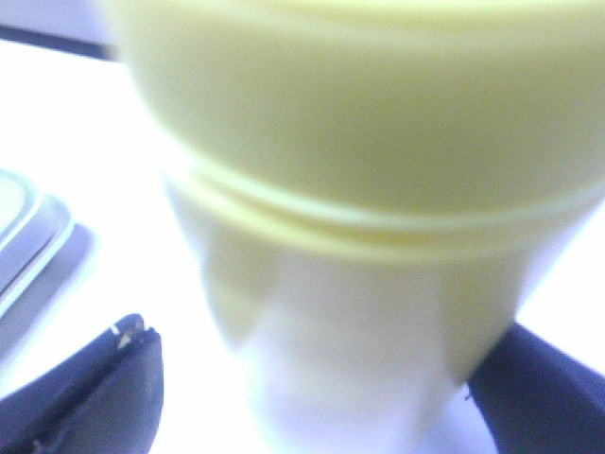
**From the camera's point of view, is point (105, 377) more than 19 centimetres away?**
nope

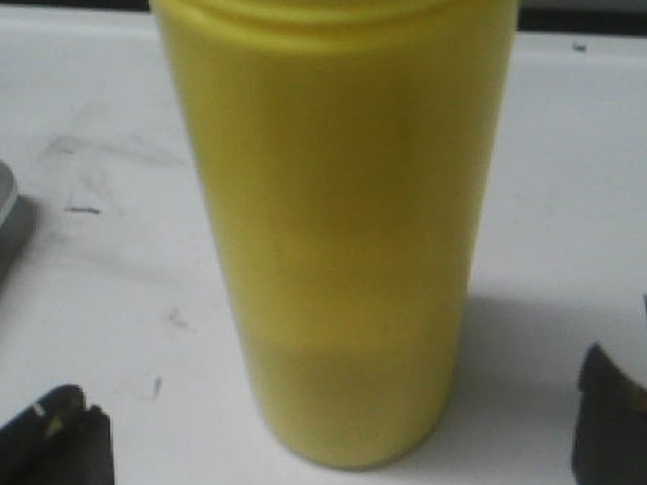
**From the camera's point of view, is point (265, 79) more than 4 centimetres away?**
yep

